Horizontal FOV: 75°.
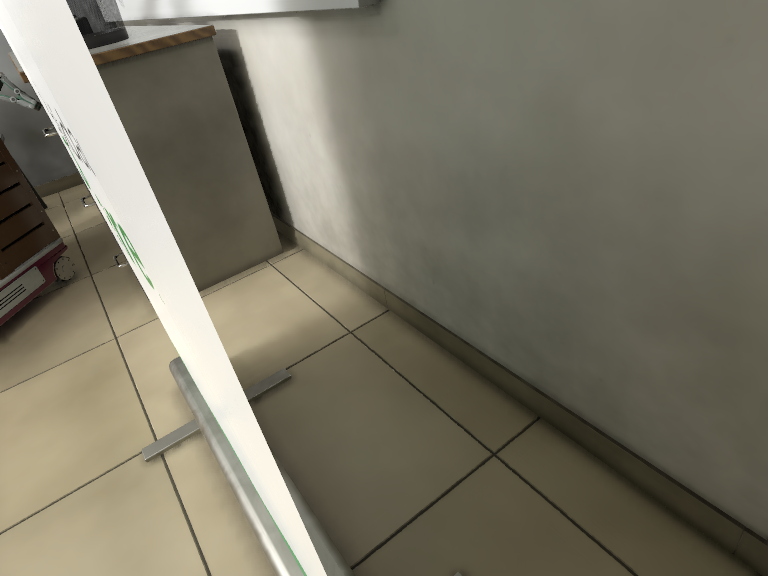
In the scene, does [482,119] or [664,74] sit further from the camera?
[482,119]

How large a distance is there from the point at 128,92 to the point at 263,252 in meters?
0.640

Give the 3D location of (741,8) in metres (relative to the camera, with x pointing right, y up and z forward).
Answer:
(0.329, 0.257, 0.458)

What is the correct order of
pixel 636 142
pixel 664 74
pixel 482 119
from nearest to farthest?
pixel 664 74
pixel 636 142
pixel 482 119

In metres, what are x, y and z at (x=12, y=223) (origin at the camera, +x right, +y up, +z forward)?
(-1.274, 0.221, 1.708)

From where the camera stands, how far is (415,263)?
1188 mm

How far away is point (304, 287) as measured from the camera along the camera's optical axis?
1601 mm

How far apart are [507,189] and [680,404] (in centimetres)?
41.3

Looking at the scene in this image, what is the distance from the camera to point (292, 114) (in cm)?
138.2

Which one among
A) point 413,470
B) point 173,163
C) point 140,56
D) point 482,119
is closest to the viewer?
point 482,119

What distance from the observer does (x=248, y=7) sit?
3.900 feet

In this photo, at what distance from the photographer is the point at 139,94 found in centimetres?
136.9

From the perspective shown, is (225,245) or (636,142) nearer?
(636,142)

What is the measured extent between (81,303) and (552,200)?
1684 mm

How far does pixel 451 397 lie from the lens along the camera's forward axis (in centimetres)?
111.7

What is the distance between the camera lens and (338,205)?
140.4cm

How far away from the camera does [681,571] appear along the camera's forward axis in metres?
0.756

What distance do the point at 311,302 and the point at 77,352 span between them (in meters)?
0.729

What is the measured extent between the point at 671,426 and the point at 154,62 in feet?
4.844

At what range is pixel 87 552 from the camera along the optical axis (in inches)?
37.58

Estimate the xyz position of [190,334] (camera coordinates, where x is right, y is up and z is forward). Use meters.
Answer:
(-0.088, -0.021, 0.226)

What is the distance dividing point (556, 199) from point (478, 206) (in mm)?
180
